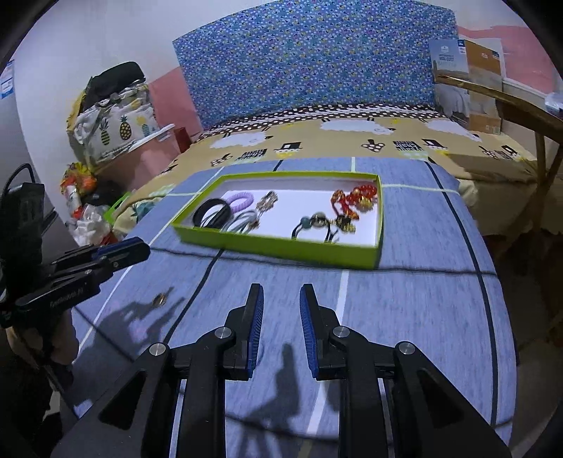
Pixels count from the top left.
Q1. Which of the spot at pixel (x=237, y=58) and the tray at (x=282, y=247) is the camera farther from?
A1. the spot at pixel (x=237, y=58)

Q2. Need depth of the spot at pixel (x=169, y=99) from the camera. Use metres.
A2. 1.268 metres

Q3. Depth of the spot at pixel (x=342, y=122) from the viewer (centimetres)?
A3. 92.9 centimetres

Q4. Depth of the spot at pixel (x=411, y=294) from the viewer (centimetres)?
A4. 17.1 centimetres

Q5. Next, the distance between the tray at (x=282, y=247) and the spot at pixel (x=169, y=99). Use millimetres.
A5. 1717 millimetres

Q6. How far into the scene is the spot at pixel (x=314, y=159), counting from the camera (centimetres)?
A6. 42.9 centimetres

